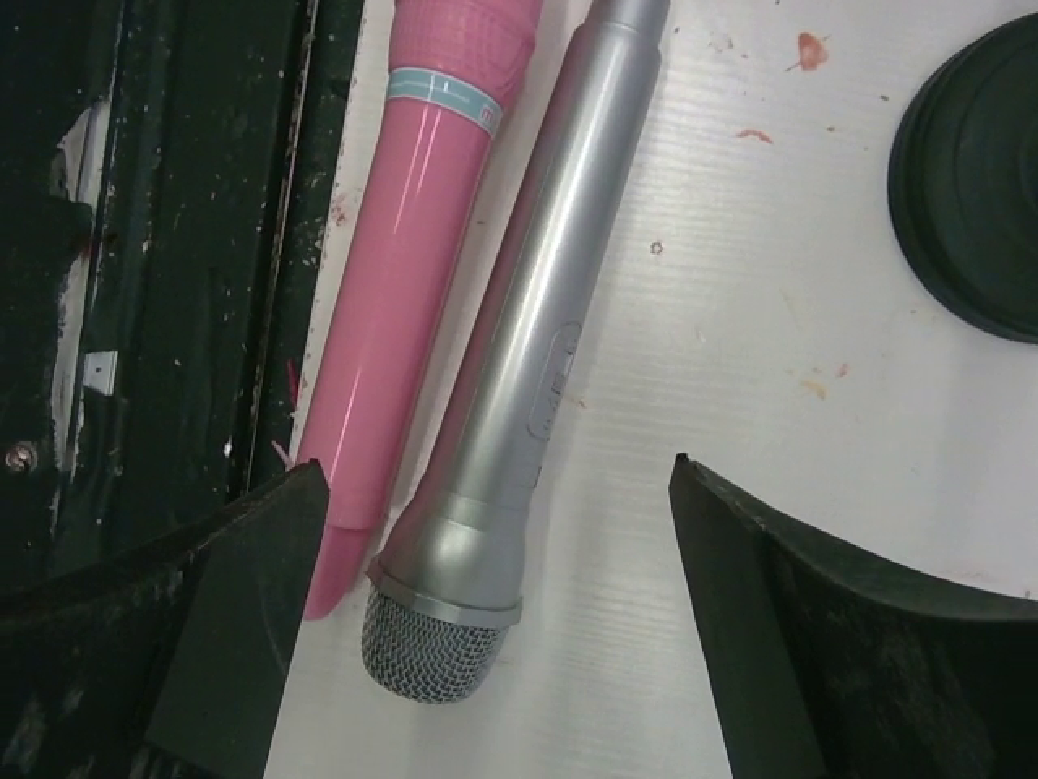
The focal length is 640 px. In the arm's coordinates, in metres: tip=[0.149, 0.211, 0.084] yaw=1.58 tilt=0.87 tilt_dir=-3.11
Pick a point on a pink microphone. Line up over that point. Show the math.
Pink microphone: pixel (459, 52)
Going straight down, the gripper lands at: (507, 457)
Gap right in the image ~ -0.012 m
Gap up in the image ~ 0.118 m
Image right, in the arm's axes = (cos(yaw), sin(yaw)) = (cos(1.58), sin(1.58)) = (-0.009, 1.000)
Image up, in the arm's axes = (-sin(yaw), cos(yaw)) = (-1.000, -0.009)
Move = gap right * image right + gap up * image up = -0.012 * (-0.009, 1.000) + 0.118 * (-1.000, -0.009) = (-0.118, -0.013) m
Target = tip + move = (0.149, 0.211) + (-0.118, -0.013) = (0.031, 0.198) m
Length of the move = sqrt((-0.118)**2 + (-0.013)**2) = 0.119 m
Lined up before the move (within 0.02 m)? 0.119 >= 0.02, so no
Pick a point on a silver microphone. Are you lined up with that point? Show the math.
Silver microphone: pixel (445, 604)
Going straight down, the gripper lands at: (507, 457)
Gap right in the image ~ -0.016 m
Gap up in the image ~ -0.039 m
Image right, in the arm's axes = (cos(yaw), sin(yaw)) = (cos(1.58), sin(1.58)) = (-0.009, 1.000)
Image up, in the arm's axes = (-sin(yaw), cos(yaw)) = (-1.000, -0.009)
Move = gap right * image right + gap up * image up = -0.016 * (-0.009, 1.000) + (-0.039) * (-1.000, -0.009) = (0.039, -0.016) m
Target = tip + move = (0.149, 0.211) + (0.039, -0.016) = (0.188, 0.195) m
Length of the move = sqrt(0.039**2 + (-0.016)**2) = 0.042 m
Lined up (within 0.02 m)? 0.042 >= 0.02, so no
